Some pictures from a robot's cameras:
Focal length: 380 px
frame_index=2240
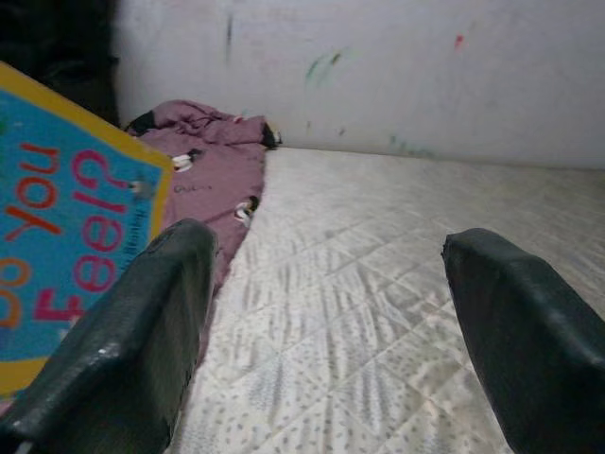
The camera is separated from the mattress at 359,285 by 75 cm.
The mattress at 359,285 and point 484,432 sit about 32 cm from each other.
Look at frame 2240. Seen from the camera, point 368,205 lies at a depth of 105 cm.
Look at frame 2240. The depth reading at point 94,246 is 25 cm.
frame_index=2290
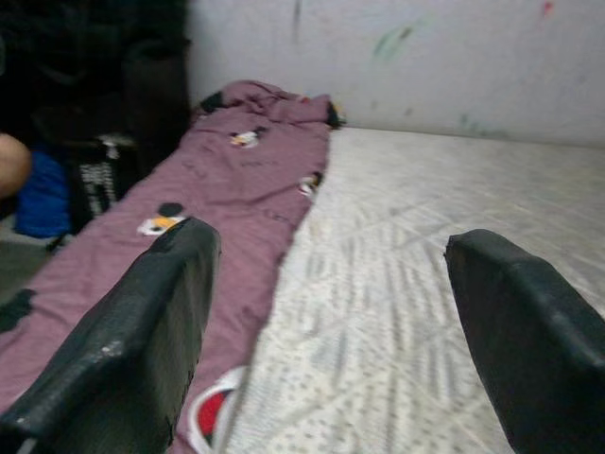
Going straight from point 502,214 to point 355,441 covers 65 cm.
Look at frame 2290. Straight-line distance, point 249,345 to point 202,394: 9 cm.
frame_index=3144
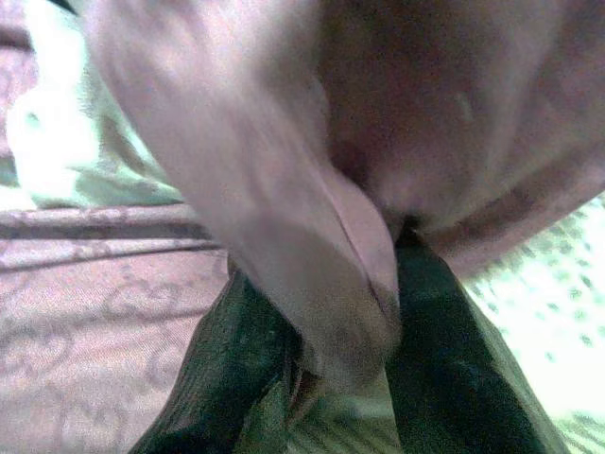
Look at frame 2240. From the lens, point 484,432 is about 51 cm away.
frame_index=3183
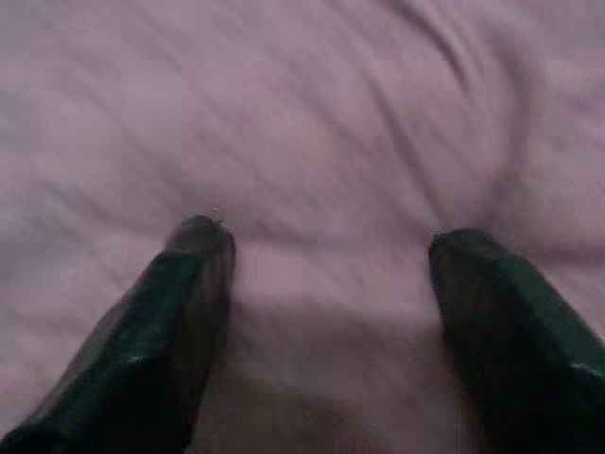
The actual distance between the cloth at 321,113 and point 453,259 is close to 5 cm.
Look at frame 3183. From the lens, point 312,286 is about 10 cm away.
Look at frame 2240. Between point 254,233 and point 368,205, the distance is 34 cm.
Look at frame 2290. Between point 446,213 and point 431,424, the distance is 53 cm.
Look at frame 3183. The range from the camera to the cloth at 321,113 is 10 cm.
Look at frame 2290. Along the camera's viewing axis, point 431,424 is 46 cm out.
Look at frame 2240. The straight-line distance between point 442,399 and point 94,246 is 50 cm.
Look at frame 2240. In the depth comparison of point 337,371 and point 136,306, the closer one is point 136,306.
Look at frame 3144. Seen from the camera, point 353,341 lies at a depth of 6 cm.
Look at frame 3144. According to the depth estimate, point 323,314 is 6 cm from the camera.
